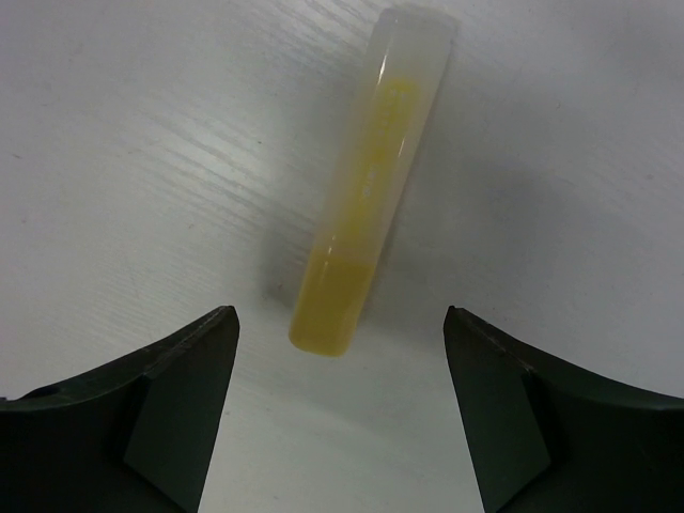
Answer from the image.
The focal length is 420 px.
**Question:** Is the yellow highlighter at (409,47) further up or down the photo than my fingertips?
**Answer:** Up

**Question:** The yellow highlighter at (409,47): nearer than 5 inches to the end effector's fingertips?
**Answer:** Yep

